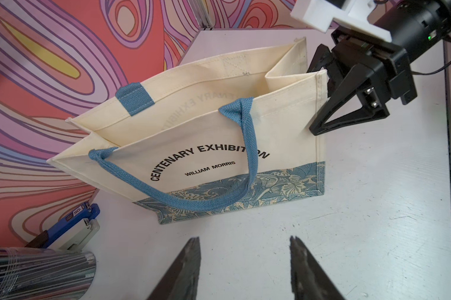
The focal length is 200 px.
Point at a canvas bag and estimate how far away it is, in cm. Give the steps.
Position in the image: (201, 143)
Endpoints: (52, 165), (314, 116)
Size in the image = √((314 − 52)² + (165 − 116)²) = 267 px
Actual size ≈ 32.4 cm
Depth = focal length × actual size ÷ size in the image = 200 × 32.4 ÷ 267 = 24.3 cm
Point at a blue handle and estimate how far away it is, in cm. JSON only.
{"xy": [236, 110], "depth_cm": 20.1}
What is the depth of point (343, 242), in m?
0.325
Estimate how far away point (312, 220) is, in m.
0.351
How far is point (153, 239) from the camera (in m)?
0.412
